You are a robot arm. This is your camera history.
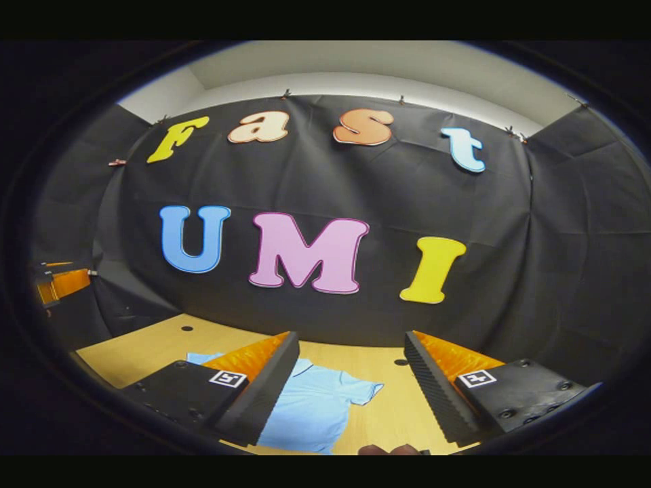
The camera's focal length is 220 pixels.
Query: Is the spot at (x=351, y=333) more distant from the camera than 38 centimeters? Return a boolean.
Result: true
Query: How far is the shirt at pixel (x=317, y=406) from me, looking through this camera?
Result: 42.2 centimeters
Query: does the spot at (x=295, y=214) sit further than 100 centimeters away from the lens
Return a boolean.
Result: false
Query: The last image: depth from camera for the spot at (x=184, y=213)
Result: 68.2 centimeters
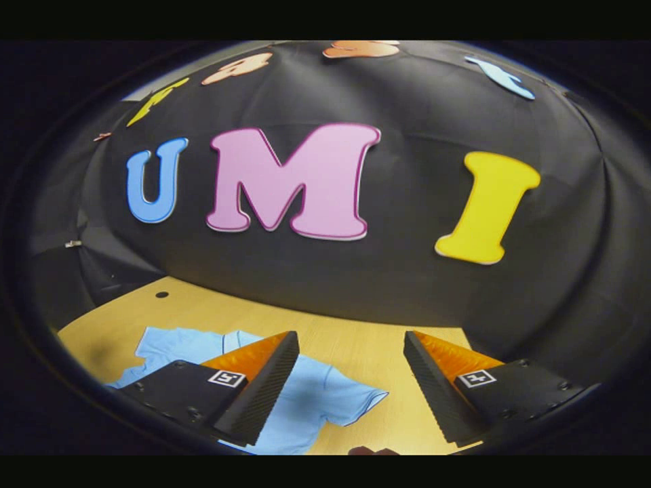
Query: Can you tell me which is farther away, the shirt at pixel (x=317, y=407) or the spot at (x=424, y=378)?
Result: the shirt at pixel (x=317, y=407)
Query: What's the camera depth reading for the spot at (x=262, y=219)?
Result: 50.0 centimeters
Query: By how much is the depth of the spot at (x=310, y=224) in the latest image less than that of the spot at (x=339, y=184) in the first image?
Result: 22.3 centimeters
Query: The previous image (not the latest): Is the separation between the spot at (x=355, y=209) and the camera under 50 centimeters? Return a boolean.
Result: false
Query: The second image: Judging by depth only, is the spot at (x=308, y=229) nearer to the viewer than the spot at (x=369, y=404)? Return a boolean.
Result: false
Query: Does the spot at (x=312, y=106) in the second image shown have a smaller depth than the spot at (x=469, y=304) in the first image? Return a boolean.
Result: true
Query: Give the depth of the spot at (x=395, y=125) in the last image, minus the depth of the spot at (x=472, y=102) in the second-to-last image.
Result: -37.5 centimeters
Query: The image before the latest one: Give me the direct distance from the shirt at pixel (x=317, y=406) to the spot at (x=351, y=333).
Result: 37.6 centimeters
